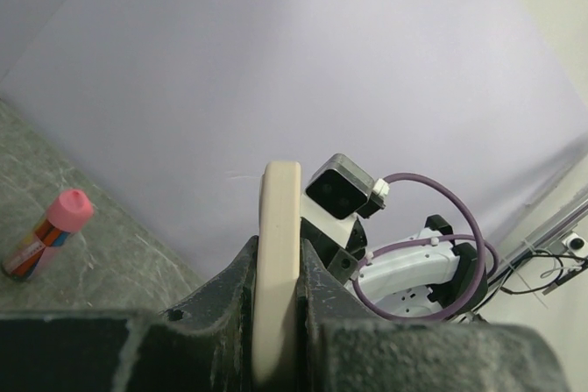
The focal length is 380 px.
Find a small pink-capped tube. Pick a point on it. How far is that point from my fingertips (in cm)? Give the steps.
Where the fingertips would meet: pixel (283, 243), depth ≈ 14.9 cm
Small pink-capped tube: pixel (68, 214), depth ≈ 42.9 cm
Forward = object depth − fingertip depth = 42.9 − 14.9 = 28.0 cm
Right of the fingertips ≈ -25.6 cm
Down from the fingertips ≈ 0.0 cm
Distance = √(forward² + right² + down²) = √(28.0² + (-25.6)² + 0.0²) = 37.9 cm
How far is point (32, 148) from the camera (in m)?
0.670
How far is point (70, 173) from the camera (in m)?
0.703
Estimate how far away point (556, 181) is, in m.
0.892
